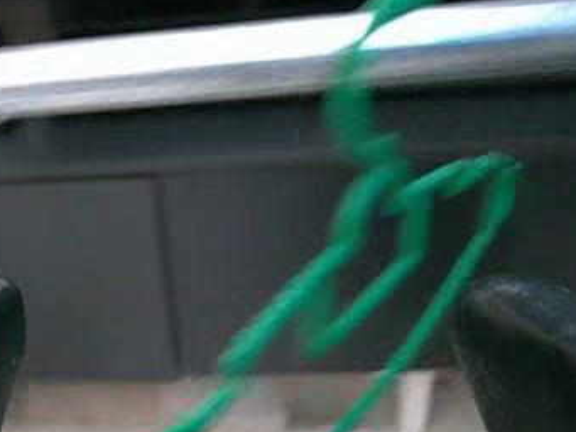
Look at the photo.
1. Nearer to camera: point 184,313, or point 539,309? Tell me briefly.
Point 184,313 and point 539,309 differ in depth, and the closer of them is point 539,309.
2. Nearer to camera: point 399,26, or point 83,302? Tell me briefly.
Point 399,26 and point 83,302 differ in depth, and the closer of them is point 399,26.
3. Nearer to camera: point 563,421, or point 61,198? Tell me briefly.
Point 563,421 and point 61,198 differ in depth, and the closer of them is point 563,421.
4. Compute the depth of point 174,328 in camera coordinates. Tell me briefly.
From the lens, point 174,328 is about 876 millimeters away.
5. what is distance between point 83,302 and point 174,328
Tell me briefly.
Point 83,302 and point 174,328 sit about 122 millimeters from each other.
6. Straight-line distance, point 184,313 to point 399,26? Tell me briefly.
In the real scene, point 184,313 and point 399,26 are separated by 708 millimeters, point to point.
